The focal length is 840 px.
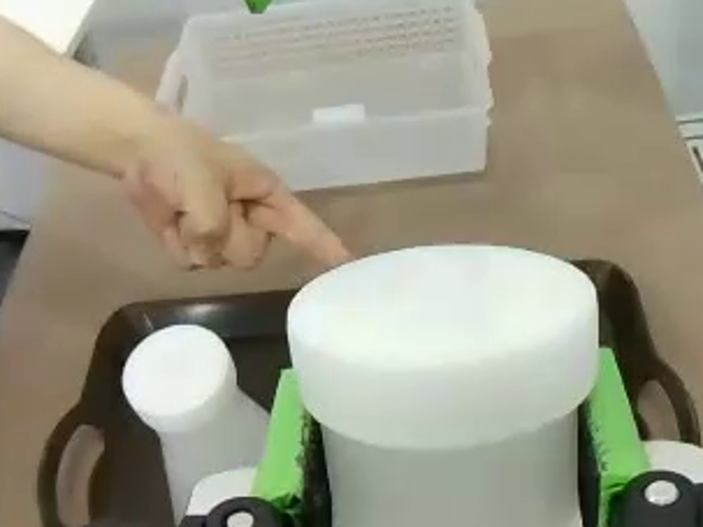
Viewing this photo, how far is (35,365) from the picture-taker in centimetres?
62.6

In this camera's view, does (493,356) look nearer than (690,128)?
Yes

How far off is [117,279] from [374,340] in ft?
1.924

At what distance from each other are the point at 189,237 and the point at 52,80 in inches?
6.06

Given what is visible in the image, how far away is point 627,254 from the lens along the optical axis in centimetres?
60.8

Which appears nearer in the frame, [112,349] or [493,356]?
[493,356]

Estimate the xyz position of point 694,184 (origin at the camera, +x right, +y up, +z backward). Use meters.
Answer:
(0.279, 0.061, -0.644)

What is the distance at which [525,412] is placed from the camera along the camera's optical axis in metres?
0.119

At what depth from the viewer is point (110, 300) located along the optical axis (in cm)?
66.1

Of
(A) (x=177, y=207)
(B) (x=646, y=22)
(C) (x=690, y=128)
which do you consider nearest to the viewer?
(A) (x=177, y=207)

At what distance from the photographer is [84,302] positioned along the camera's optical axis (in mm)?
663

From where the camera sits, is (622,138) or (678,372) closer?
(678,372)

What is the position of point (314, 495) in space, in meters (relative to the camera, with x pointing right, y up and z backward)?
(-0.006, -0.035, -0.125)

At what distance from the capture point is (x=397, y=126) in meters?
0.657

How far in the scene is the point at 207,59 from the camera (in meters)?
0.803

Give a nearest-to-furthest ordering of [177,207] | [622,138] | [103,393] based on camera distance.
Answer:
[177,207], [103,393], [622,138]

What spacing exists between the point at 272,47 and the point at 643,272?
0.430 meters

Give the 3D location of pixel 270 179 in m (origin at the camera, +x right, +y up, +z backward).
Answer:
(-0.052, 0.052, -0.531)

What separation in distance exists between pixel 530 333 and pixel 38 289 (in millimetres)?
634

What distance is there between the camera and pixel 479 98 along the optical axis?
66.6 centimetres

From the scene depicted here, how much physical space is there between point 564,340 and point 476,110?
0.552 metres

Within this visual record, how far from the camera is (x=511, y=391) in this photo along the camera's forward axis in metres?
0.117

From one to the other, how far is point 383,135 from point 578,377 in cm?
55.6
